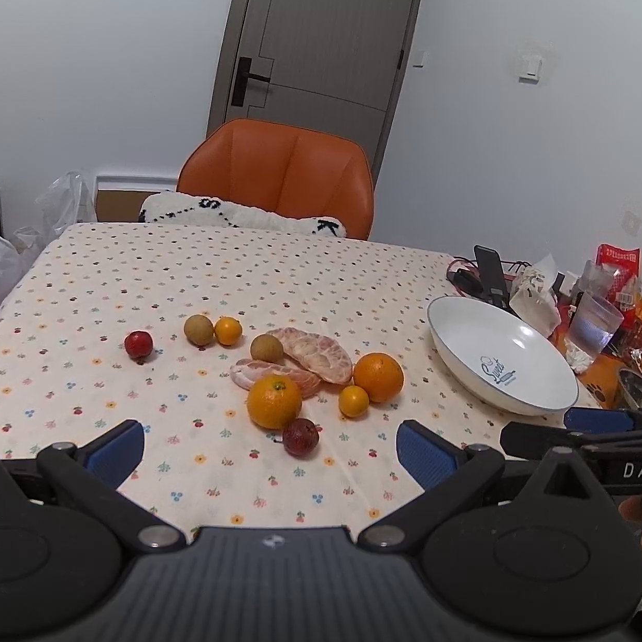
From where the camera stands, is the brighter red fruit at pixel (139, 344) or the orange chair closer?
The brighter red fruit
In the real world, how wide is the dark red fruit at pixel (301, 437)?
2.4 cm
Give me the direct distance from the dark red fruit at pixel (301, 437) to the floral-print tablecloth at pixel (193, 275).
26.3 cm
